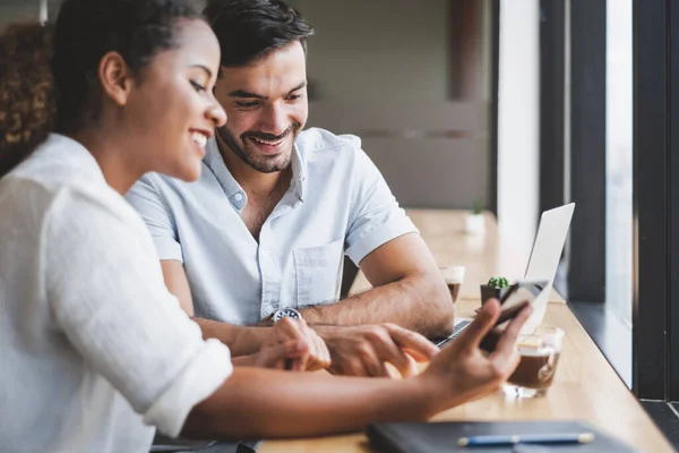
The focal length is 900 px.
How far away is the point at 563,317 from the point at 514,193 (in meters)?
3.71

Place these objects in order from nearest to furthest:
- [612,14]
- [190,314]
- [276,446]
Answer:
1. [276,446]
2. [190,314]
3. [612,14]

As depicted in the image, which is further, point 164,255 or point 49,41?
point 164,255

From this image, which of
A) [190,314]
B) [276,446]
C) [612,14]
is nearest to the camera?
[276,446]

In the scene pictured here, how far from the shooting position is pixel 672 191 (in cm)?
218

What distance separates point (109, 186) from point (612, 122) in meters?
2.93

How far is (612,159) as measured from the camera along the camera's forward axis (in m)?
3.76

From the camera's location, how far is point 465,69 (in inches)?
235

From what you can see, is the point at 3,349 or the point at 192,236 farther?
the point at 192,236

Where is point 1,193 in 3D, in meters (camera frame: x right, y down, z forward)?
(-0.44, -0.04, 1.18)

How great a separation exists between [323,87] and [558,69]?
1.81 metres

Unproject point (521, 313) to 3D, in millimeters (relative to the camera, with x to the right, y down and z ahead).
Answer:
(267, 127, 1319)

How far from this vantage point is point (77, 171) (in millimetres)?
1206

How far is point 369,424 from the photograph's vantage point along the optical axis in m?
1.18

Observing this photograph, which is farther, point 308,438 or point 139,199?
point 139,199

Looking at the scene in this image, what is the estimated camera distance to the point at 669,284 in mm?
2229

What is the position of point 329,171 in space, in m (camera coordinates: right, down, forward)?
(-0.02, -0.13, 2.17)

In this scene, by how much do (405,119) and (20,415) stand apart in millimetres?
4963

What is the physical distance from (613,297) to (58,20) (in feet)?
9.65

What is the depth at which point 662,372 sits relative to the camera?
2277 mm

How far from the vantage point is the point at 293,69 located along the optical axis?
2027 millimetres

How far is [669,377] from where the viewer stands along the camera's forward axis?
2.27m

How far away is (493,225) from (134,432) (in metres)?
3.74
